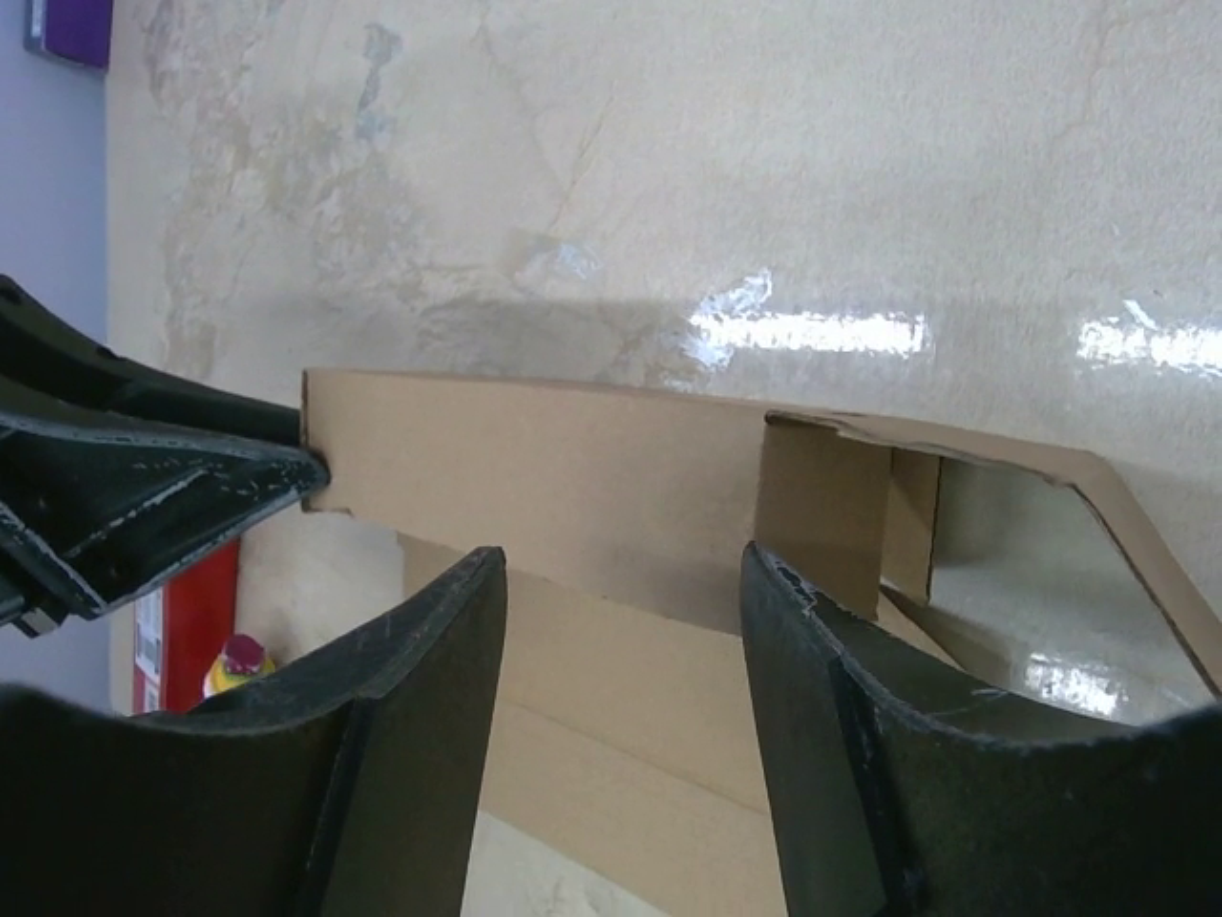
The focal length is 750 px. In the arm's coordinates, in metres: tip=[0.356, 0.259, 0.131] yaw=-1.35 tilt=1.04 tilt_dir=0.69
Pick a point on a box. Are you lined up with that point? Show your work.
Box: pixel (621, 497)
Going straight down, the gripper lands at: (688, 550)
Gap right in the picture ≈ -0.019 m
Gap up in the picture ≈ 0.011 m
Picture right, in the arm's axes = (cos(yaw), sin(yaw)) = (cos(-1.35), sin(-1.35)) = (0.219, -0.976)
Picture up, in the arm's axes = (-sin(yaw), cos(yaw)) = (0.976, 0.219)
Move = gap right × picture right + gap up × picture up = -0.019 × (0.219, -0.976) + 0.011 × (0.976, 0.219) = (0.007, 0.021) m
New position = tip + move = (0.356, 0.259) + (0.007, 0.021) = (0.363, 0.280) m
Distance to move = √(0.007² + 0.021²) = 0.022 m
Lined up (within 0.02 m)? 0.022 ≥ 0.02, so no
